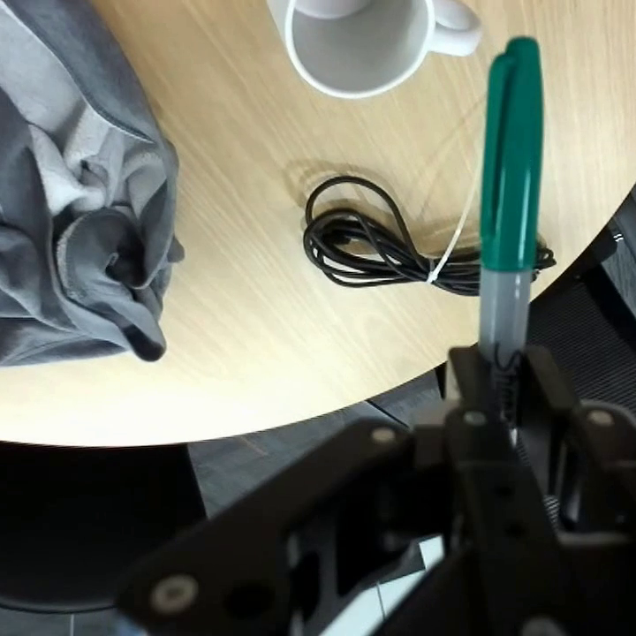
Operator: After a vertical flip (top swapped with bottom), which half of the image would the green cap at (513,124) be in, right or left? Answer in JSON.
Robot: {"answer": "right"}
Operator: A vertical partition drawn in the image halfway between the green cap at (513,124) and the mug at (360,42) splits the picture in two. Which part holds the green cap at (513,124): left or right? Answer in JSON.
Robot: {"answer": "right"}
